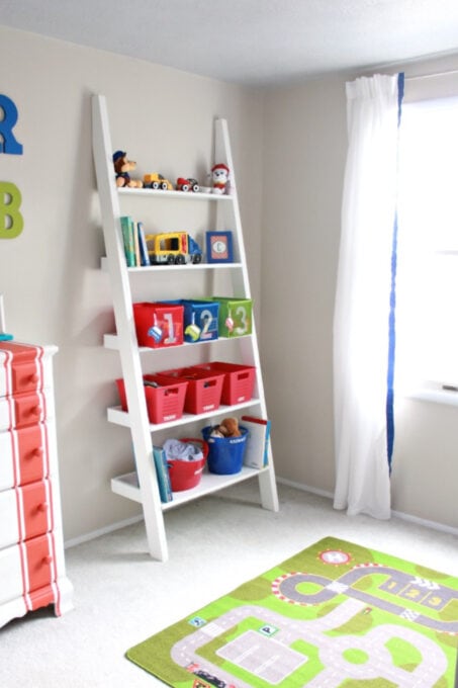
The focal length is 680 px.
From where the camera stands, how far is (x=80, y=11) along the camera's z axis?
2475 millimetres

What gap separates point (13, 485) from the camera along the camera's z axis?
7.92 feet

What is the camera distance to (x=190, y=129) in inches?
135

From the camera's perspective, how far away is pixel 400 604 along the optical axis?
8.74ft

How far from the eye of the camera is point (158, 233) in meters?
3.36

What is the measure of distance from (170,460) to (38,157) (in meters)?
1.45

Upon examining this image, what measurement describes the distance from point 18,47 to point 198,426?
80.3 inches

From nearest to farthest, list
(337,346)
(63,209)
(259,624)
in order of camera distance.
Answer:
(259,624) → (63,209) → (337,346)

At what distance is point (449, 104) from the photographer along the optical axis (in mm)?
3129

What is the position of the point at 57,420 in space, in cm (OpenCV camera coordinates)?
(-77, 34, 304)

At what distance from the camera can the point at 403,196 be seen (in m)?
3.33

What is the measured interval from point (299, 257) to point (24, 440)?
195 centimetres

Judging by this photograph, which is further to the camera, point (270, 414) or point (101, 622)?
point (270, 414)

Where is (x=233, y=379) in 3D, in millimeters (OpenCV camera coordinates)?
(20, 178, 3340)

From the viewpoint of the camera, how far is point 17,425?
2.40 meters

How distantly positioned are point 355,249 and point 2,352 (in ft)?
6.07

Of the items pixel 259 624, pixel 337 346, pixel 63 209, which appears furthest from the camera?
pixel 337 346

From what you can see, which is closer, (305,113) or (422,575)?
(422,575)

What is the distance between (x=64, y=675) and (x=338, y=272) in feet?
7.35

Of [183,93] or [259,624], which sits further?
[183,93]

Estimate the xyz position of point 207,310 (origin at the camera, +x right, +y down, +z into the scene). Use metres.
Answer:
(-0.10, -0.16, 3.17)

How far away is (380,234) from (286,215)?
0.67 meters

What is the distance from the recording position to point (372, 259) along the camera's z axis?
336cm
